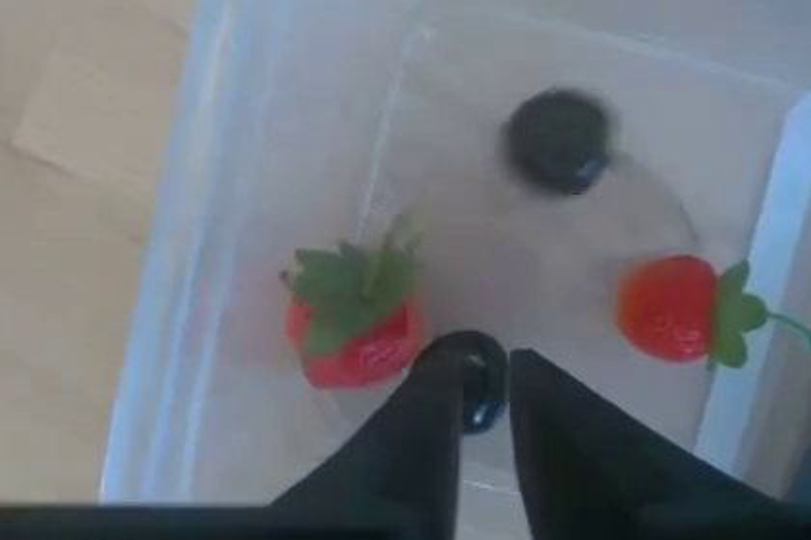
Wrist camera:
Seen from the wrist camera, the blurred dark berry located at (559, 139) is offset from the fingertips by 23 mm right.
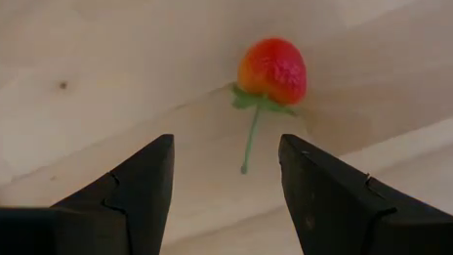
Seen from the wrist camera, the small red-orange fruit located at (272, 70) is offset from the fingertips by 20 mm right.
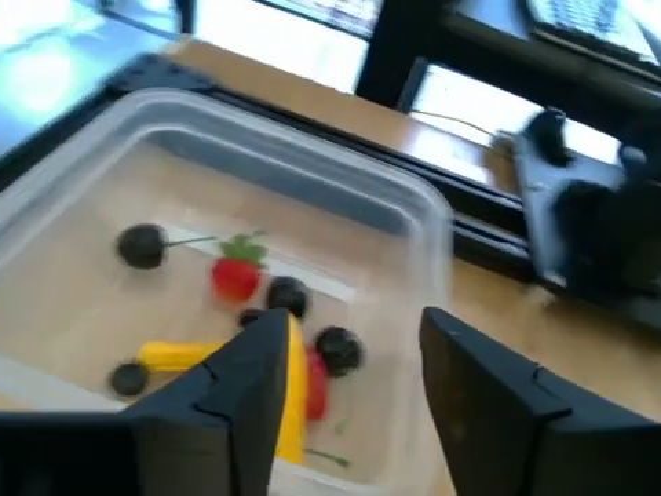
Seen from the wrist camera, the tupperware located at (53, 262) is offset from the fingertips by 148 mm left.
